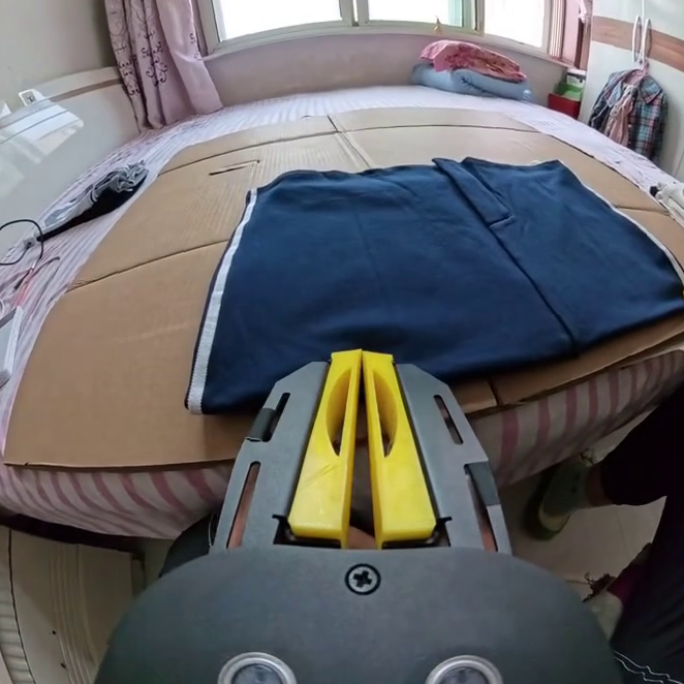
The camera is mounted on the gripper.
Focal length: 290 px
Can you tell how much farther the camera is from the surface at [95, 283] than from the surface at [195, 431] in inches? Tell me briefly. Roughly 7.8 inches farther from the camera.
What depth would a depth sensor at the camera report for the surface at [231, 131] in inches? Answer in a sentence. I'd estimate 48.9 inches.
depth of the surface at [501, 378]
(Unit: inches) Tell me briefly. Around 9.9 inches.
